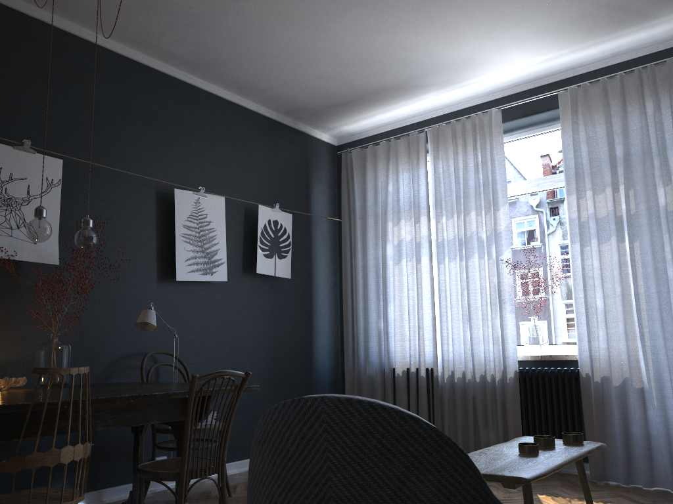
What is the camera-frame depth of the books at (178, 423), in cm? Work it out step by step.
Edge pixels: (156, 424), (210, 422)
Real size across the view ≈ 33.6 cm
Size in pixels = sqrt((210 - 156)^2 + (424 - 422)^2) = 54 px
Focal length ≈ 580 px
Distance = focal length * real size / size in pixels = 580 * 33.6 / 54 = 360.9 cm
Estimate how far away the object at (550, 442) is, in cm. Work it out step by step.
Edge pixels: (518, 446), (583, 439)
Real size across the view ≈ 22.6 cm
Size in pixels = sqrt((583 - 518)^2 + (446 - 439)^2) = 65 px
Distance = focal length * real size / size in pixels = 580 * 22.6 / 65 = 201.7 cm
